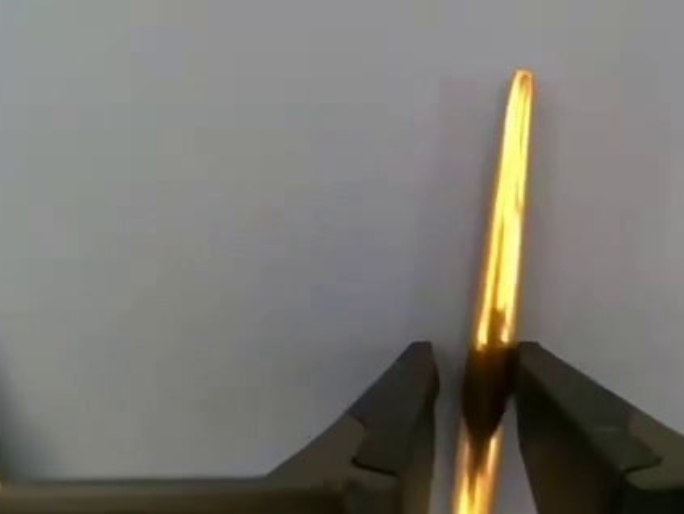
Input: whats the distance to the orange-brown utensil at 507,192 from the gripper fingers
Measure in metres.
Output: 0.038 metres.
